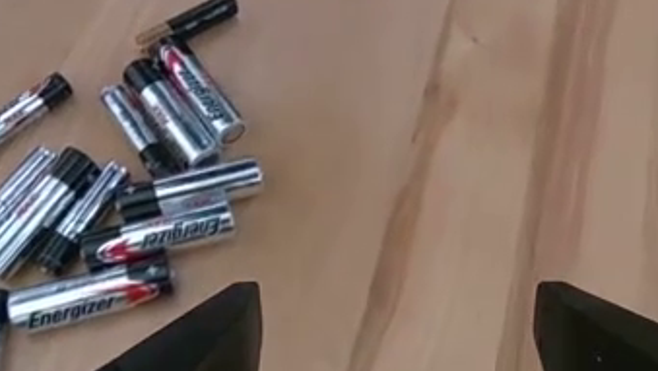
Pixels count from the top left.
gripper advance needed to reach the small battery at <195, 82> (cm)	13.8
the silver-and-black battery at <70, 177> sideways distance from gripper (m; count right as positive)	-0.105
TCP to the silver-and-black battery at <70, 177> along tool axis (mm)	108
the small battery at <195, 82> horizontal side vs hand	left
